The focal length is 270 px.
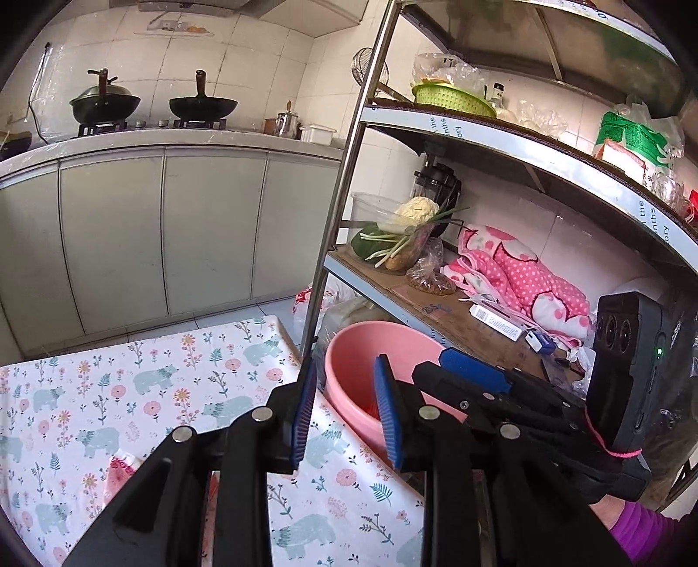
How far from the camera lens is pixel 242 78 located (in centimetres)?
103.0

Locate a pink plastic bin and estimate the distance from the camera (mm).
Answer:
(361, 362), 466 mm

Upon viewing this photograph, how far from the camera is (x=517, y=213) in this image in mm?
671

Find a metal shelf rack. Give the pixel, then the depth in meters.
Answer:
(340, 209), 0.671 meters

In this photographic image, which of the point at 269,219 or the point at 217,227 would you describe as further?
the point at 269,219

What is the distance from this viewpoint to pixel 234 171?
0.85 metres

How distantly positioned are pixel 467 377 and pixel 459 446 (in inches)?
5.10

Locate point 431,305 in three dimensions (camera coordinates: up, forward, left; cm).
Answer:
(-1.9, 55.6, -17.9)

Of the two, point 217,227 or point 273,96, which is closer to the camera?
point 217,227

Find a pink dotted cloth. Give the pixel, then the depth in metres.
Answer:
[523, 271], 0.603 metres

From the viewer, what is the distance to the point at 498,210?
2.342 feet

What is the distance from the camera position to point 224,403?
290 mm

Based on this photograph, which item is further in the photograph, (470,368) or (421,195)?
(421,195)

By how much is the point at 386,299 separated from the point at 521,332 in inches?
12.51

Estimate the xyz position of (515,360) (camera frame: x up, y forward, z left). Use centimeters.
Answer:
(-12.5, 44.4, -33.0)

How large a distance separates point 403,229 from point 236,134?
2.259 feet

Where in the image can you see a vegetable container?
(392, 230)

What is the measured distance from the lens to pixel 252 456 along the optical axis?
0.199 ft

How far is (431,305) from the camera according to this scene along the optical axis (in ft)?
1.84

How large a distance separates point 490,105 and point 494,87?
0.28m

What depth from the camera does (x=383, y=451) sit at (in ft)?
1.02

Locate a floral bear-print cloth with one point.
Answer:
[144,392]
